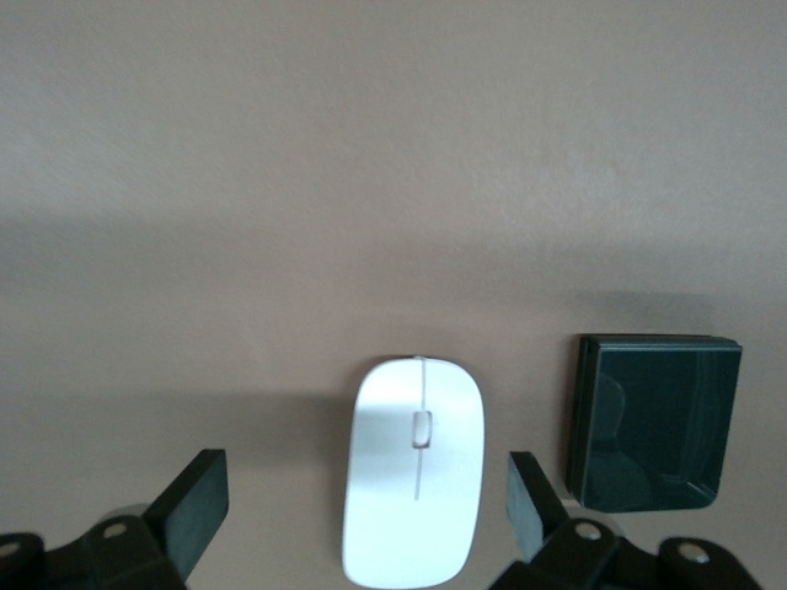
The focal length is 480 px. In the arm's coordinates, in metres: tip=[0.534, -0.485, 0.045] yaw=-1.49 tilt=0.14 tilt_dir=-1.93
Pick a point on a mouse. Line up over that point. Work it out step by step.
Mouse: pixel (415, 486)
Spot straight below the gripper: (363, 448)
Error right in the picture ≈ 0.020 m
Error up in the picture ≈ -0.017 m
Picture right, in the arm's axes = (cos(yaw), sin(yaw)) = (cos(-1.49), sin(-1.49)) = (0.081, -0.997)
Picture up, in the arm's axes = (-sin(yaw), cos(yaw)) = (0.997, 0.081)
Move = error right × picture right + error up × picture up = 0.020 × (0.081, -0.997) + (-0.017) × (0.997, 0.081) = (-0.015, -0.021) m
Target = tip + move = (0.534, -0.485) + (-0.015, -0.021) = (0.519, -0.506) m
Length of the move = √((-0.015)² + (-0.021)²) = 0.026 m
Lined up already (within 0.02 m)? 0.026 ≥ 0.02, so no
